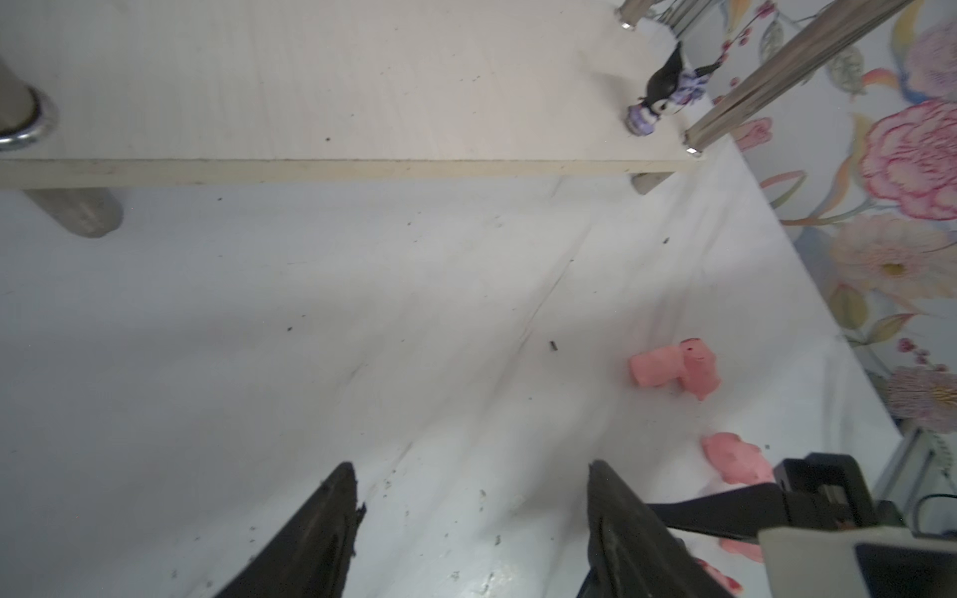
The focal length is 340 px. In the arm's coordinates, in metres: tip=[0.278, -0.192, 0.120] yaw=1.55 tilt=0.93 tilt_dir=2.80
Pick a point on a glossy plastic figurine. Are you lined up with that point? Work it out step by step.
Glossy plastic figurine: pixel (686, 360)
Spot straight below the gripper: (390, 464)
Offset right in the picture ≈ 0.253 m
Offset up in the picture ≈ 0.074 m
Picture right, in the arm's axes = (cos(yaw), sin(yaw)) = (cos(1.55), sin(1.55)) = (0.021, 1.000)
Picture up, in the arm's axes = (-sin(yaw), cos(yaw)) = (-1.000, 0.021)
Move = offset right · picture right + offset up · picture up = 0.253 · (0.021, 1.000) + 0.074 · (-1.000, 0.021) = (-0.069, 0.255) m
Target = tip + move = (0.278, -0.192) + (-0.069, 0.255) = (0.209, 0.063) m
Length of the move = √((-0.069)² + 0.255²) = 0.264 m
Lined up (within 0.02 m)? 0.264 ≥ 0.02, so no
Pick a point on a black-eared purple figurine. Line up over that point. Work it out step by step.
Black-eared purple figurine: pixel (676, 83)
Spot straight below the gripper: (390, 464)
Offset right in the picture ≈ 0.172 m
Offset up in the picture ≈ 0.245 m
Picture right, in the arm's axes = (cos(yaw), sin(yaw)) = (cos(1.55), sin(1.55)) = (0.021, 1.000)
Picture up, in the arm's axes = (-sin(yaw), cos(yaw)) = (-1.000, 0.021)
Move = offset right · picture right + offset up · picture up = 0.172 · (0.021, 1.000) + 0.245 · (-1.000, 0.021) = (-0.241, 0.177) m
Target = tip + move = (0.278, -0.192) + (-0.241, 0.177) = (0.037, -0.015) m
Length of the move = √((-0.241)² + 0.177²) = 0.299 m
Lined up already (within 0.02 m)? 0.299 ≥ 0.02, so no
